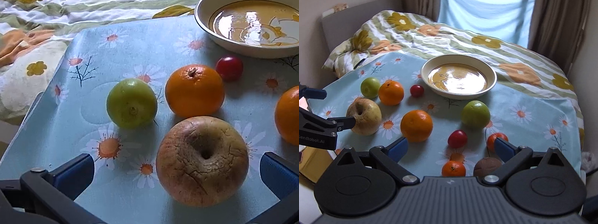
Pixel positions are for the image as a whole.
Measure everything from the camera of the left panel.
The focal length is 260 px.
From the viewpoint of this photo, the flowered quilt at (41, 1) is 41 inches away.
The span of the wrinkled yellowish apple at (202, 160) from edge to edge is 3 inches.
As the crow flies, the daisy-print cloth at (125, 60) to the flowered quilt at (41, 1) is 38 inches.
